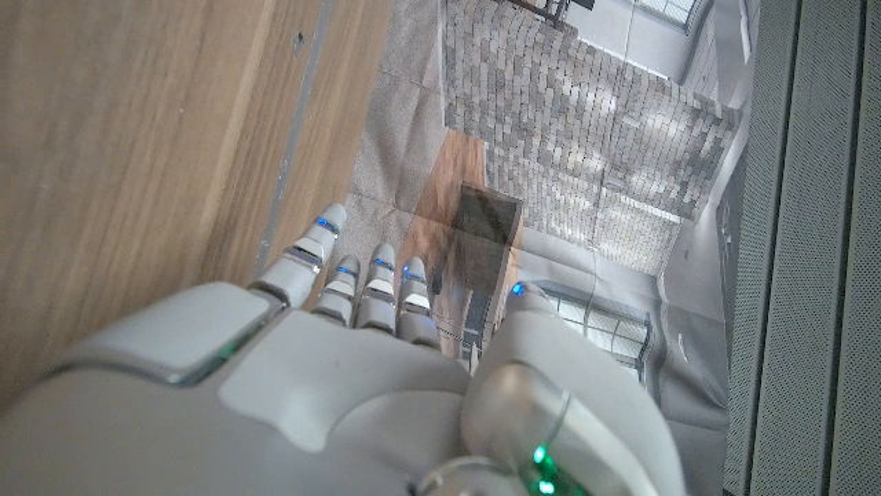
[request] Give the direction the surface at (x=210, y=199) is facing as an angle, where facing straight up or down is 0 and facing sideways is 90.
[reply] 0 degrees.
